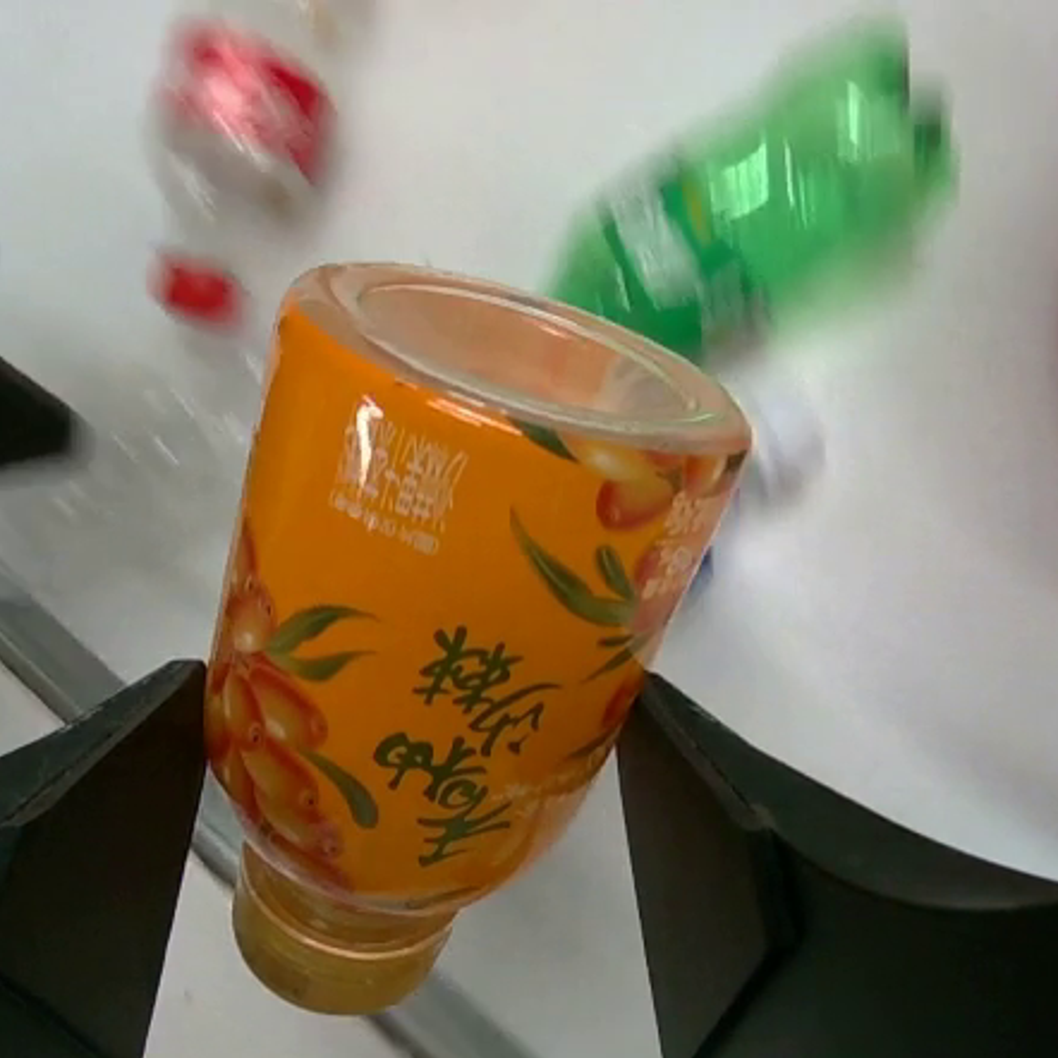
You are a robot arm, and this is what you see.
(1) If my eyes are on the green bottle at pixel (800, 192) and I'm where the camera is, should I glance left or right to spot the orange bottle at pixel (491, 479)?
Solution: left
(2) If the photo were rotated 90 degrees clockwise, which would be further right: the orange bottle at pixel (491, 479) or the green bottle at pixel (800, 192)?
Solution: the green bottle
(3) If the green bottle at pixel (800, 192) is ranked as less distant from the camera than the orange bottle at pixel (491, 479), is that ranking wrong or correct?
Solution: wrong
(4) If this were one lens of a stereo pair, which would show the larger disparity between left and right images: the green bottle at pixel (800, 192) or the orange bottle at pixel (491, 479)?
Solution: the orange bottle
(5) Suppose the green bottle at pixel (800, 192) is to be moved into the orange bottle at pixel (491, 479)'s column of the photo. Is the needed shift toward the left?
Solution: yes
